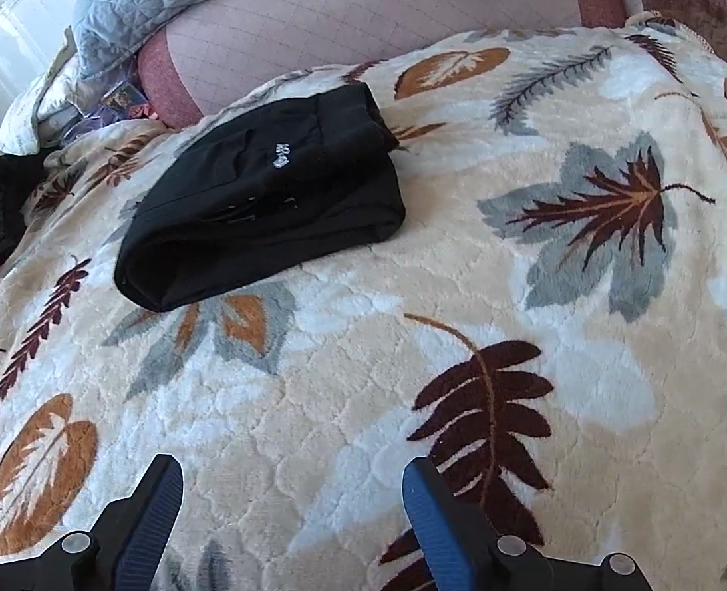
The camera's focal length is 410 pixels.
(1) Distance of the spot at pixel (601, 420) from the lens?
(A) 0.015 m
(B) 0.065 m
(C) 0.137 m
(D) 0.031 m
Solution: C
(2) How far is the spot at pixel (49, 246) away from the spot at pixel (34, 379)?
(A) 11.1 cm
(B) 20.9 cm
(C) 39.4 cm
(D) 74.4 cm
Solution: B
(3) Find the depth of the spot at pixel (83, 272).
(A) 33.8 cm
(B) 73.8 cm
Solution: A
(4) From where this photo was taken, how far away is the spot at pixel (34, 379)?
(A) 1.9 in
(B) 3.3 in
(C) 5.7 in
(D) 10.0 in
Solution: D
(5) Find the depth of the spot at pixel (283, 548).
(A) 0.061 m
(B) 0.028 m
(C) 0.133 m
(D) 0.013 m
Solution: C
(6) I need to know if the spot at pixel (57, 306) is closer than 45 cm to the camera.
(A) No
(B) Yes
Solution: B
